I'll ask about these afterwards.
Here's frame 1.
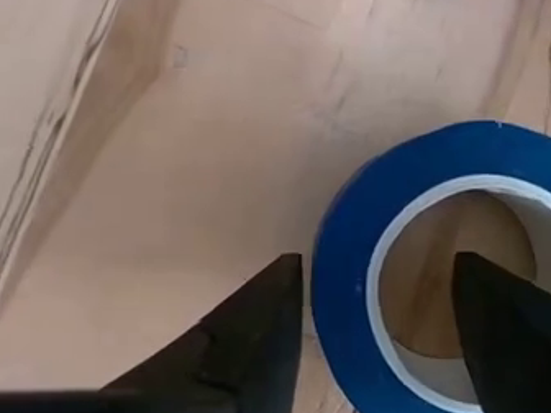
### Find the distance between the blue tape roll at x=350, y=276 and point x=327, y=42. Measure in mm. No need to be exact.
49mm.

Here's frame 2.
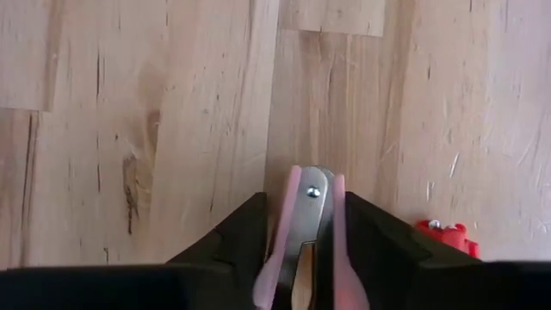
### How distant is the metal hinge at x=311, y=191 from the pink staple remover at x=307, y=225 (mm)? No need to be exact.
11mm.

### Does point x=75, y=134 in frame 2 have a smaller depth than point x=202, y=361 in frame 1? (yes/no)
No.

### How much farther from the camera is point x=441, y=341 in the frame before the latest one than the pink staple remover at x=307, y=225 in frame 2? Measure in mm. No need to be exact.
22mm.

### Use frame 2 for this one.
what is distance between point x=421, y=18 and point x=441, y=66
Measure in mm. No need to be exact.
21mm.

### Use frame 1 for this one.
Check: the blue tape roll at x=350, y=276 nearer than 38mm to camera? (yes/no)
No.

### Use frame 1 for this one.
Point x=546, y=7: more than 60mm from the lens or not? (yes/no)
Yes.

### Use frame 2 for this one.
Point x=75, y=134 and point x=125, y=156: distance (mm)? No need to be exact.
20mm.

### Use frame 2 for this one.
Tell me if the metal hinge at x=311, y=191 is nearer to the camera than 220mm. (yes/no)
Yes.

